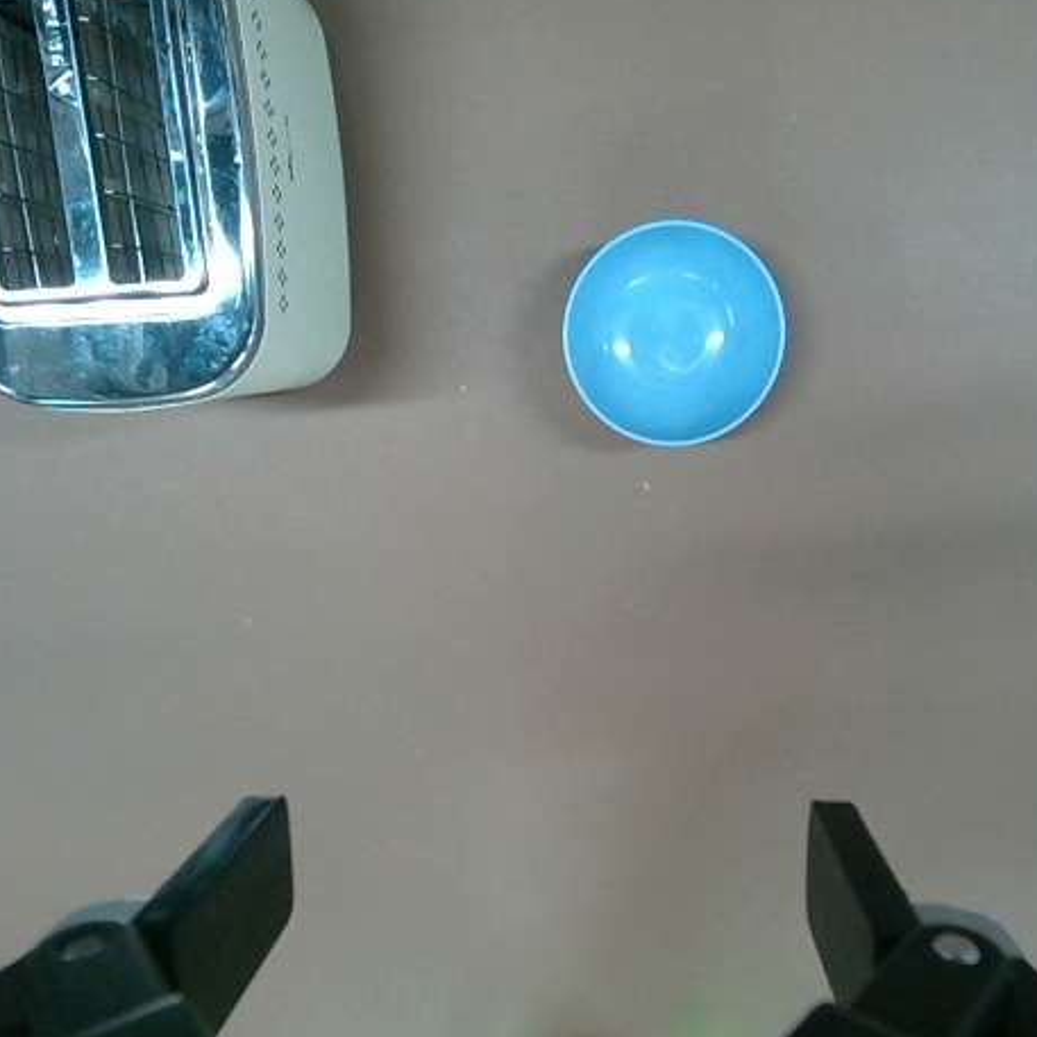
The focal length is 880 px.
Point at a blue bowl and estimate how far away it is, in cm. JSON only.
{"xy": [675, 309], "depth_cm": 56.4}
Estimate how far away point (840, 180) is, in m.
0.57
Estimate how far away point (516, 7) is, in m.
0.55
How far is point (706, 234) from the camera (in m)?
0.54
